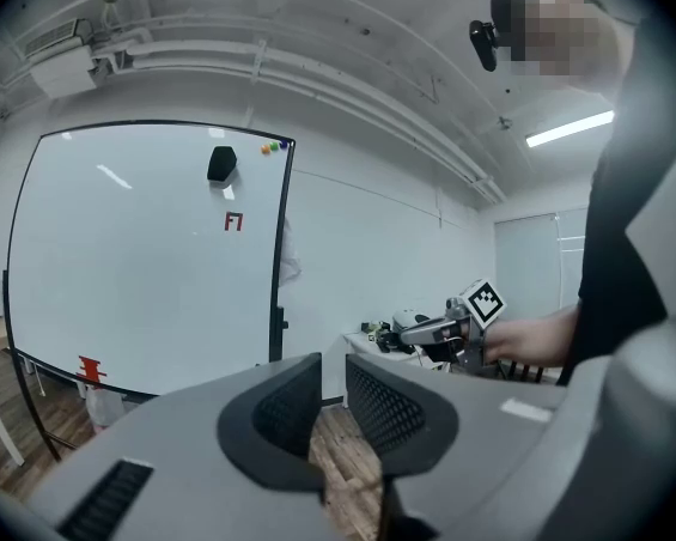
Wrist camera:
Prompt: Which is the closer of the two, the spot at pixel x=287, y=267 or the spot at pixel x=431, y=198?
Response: the spot at pixel x=287, y=267

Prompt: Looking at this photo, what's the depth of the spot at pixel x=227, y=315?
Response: 46.3 centimetres

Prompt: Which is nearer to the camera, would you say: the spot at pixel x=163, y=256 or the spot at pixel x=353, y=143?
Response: the spot at pixel x=163, y=256

